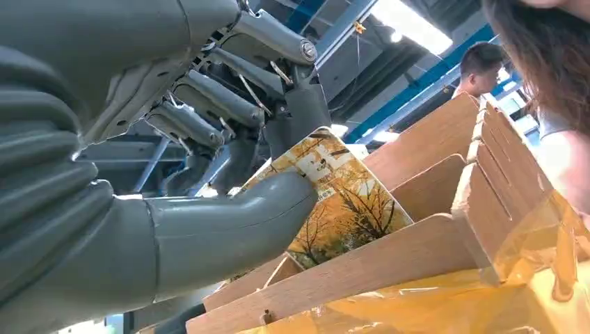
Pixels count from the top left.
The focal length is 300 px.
Give the 3D distance separating the surface at column 417, row 256 and the cardboard divider near column 389, row 261. Tell me briefly.
My estimate is 1.0cm.
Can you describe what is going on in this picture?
A grey robotic hand is gripping a card printed with an autumn scene at a brown, slotted holder. Yellow tape or plastic covers part of the front. Behind it are people and an indoor space with blue beams and bright ceiling lights.
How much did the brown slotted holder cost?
I can't tell its price from the photo.
which is nearer, the surface at column 417, row 256 or the surface at column 258, row 321
Use a full sentence.
The surface at column 417, row 256 is closer to the camera.
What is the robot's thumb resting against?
The picture card
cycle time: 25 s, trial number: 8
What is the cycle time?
The cycle time is 25 s.
